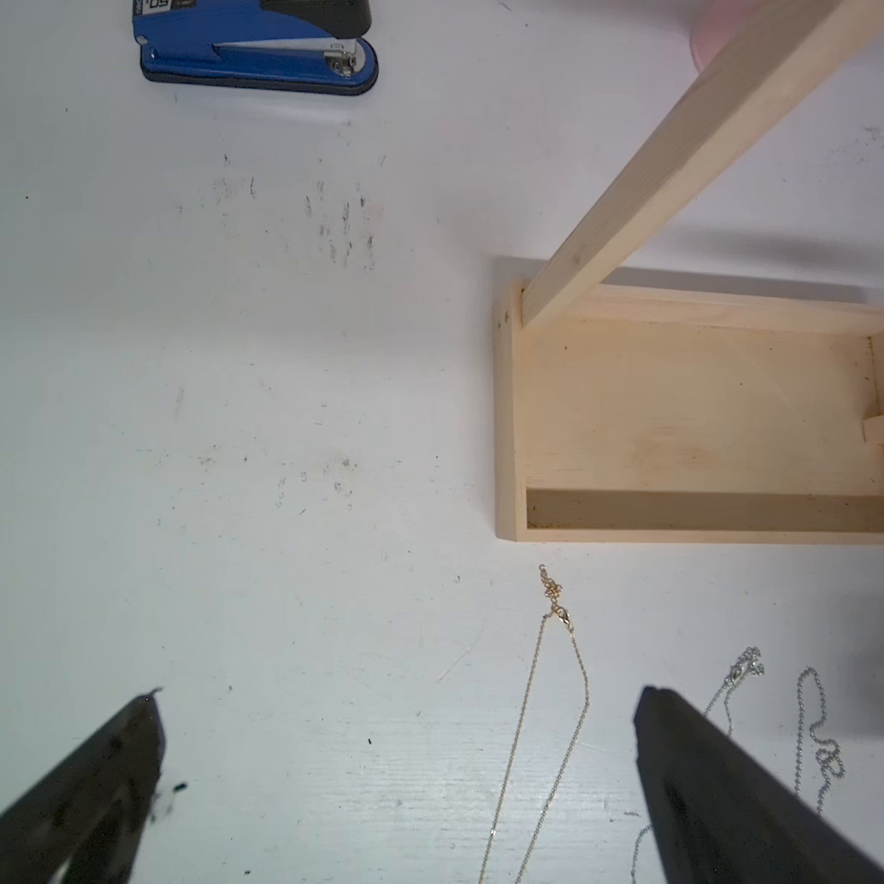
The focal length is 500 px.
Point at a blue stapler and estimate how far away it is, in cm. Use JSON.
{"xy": [261, 44], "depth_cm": 33.0}
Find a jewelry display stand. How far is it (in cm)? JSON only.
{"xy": [698, 415], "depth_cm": 34.7}
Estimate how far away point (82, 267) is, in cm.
30.9
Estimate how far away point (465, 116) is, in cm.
35.9
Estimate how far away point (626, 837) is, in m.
0.30
